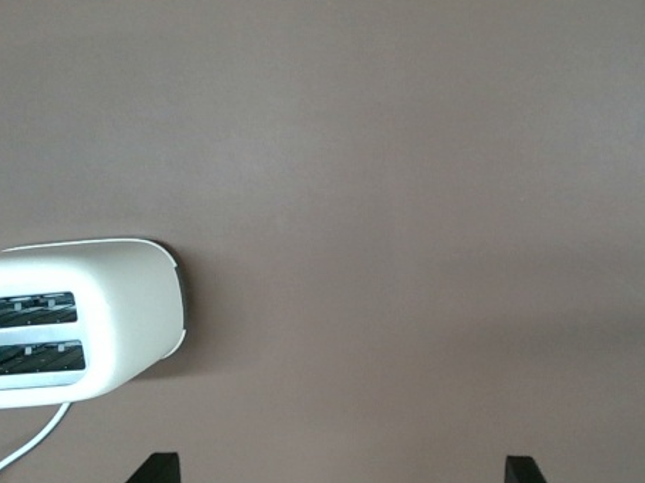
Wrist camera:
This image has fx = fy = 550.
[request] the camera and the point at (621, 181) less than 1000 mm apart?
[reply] yes
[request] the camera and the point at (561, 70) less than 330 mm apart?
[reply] no
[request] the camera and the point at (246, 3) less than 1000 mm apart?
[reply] yes
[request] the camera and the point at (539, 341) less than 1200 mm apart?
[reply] yes
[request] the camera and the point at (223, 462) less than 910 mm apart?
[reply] yes
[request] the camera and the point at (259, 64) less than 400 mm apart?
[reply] no
